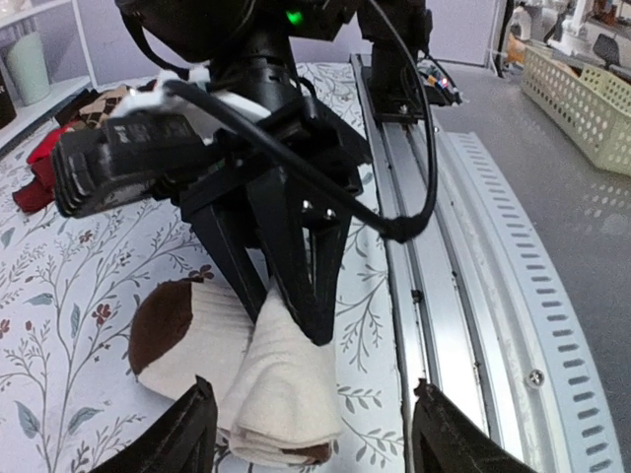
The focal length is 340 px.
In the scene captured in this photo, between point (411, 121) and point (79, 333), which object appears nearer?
point (79, 333)

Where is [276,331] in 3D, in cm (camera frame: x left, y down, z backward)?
(1.5, 4.2, -13.6)

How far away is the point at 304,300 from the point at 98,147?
100mm

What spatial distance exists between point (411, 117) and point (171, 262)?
295mm

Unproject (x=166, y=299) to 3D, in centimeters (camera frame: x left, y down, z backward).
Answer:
(8.2, 3.8, -17.5)

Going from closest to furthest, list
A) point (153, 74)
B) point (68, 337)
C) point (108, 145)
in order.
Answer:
point (108, 145) < point (68, 337) < point (153, 74)

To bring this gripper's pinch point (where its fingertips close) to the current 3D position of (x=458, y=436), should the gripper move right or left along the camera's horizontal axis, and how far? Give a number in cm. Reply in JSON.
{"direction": "right", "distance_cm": 3.3}

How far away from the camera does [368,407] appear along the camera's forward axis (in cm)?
14.9

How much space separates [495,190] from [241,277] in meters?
0.234

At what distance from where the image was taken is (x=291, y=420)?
0.326 feet

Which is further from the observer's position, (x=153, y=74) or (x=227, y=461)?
(x=153, y=74)

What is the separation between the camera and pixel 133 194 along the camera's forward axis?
104mm

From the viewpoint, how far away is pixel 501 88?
479 mm

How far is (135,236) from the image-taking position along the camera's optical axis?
0.237 m

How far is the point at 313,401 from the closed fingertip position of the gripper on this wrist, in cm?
2.0

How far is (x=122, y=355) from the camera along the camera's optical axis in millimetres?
167

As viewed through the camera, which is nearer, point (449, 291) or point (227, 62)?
point (227, 62)

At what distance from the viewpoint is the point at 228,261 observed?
15.4 centimetres

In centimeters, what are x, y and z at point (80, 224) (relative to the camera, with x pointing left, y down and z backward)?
(20.6, -0.7, -25.1)

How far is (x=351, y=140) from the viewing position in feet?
0.514

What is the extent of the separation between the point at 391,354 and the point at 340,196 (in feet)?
0.344

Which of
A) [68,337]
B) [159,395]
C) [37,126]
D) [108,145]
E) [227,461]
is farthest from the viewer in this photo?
[37,126]

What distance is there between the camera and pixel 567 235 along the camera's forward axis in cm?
22.7

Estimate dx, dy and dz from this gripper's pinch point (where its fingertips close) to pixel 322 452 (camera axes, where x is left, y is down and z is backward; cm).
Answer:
(-0.4, 3.2, -1.6)

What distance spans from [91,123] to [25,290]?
208mm

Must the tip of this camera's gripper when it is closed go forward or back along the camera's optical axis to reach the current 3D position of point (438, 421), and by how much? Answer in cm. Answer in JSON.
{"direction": "back", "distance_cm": 2.2}

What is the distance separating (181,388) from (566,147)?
18.58 inches
